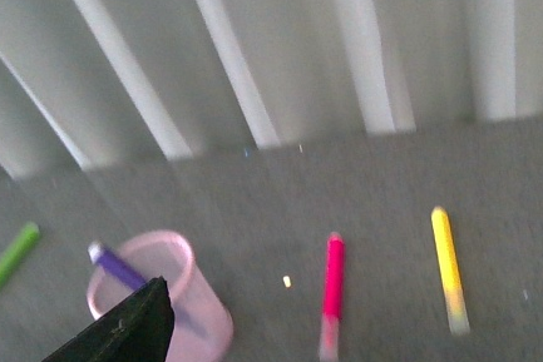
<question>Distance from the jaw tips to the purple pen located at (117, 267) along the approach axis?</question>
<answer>Approx. 23.2 centimetres.</answer>
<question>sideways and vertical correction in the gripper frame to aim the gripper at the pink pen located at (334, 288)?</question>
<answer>Left: 0.2 centimetres, down: 24.1 centimetres.</answer>
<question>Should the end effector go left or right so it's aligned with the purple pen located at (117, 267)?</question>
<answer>Left.</answer>
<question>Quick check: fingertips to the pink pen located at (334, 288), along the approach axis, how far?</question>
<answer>Approx. 26.9 centimetres.</answer>
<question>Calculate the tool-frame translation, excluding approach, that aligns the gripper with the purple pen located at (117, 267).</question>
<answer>Left: 17.5 centimetres, down: 18.6 centimetres.</answer>
